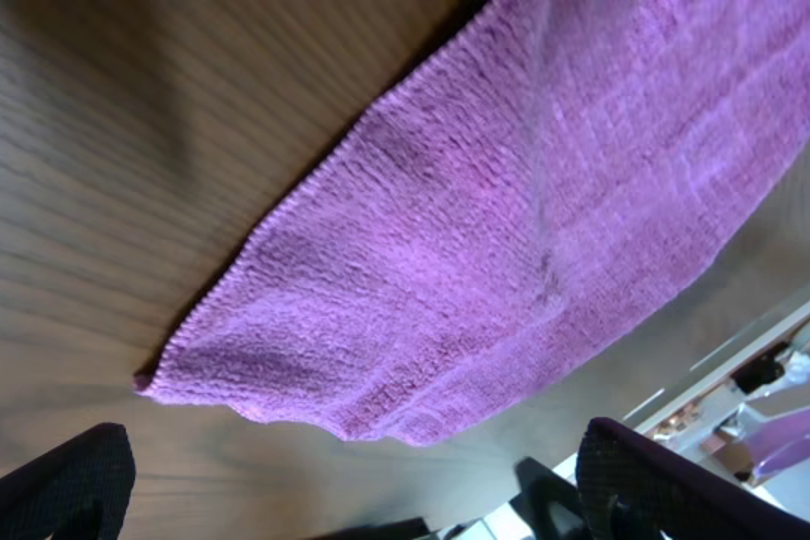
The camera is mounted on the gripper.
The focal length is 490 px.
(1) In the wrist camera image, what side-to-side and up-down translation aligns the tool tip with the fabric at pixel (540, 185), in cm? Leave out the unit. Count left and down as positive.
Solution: (-7.8, -1.8)
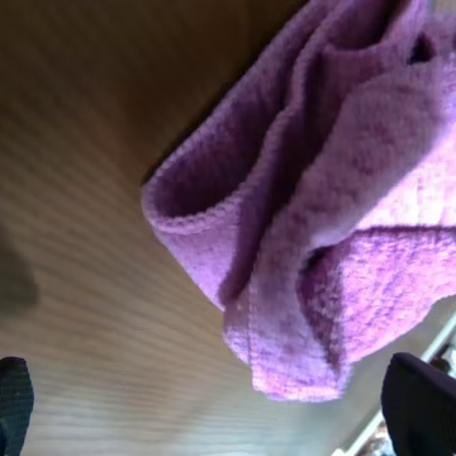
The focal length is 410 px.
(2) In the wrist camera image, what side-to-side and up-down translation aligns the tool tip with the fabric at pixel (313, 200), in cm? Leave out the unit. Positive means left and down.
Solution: (-2.6, -3.8)
